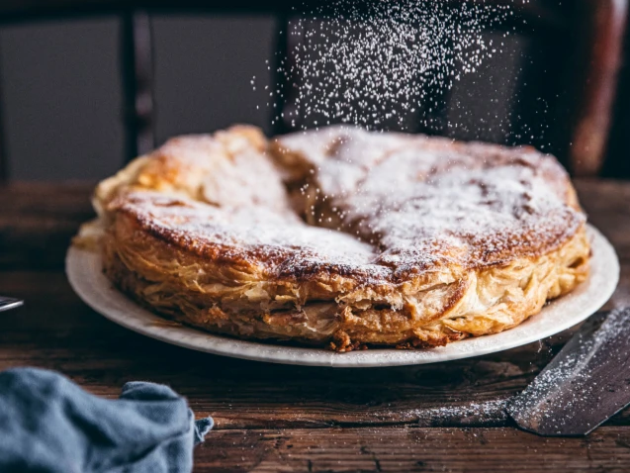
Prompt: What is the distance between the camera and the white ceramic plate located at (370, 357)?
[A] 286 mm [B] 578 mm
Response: B

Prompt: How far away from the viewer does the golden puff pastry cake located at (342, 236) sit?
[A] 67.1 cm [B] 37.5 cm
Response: A

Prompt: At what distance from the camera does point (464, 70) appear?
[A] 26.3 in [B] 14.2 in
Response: A

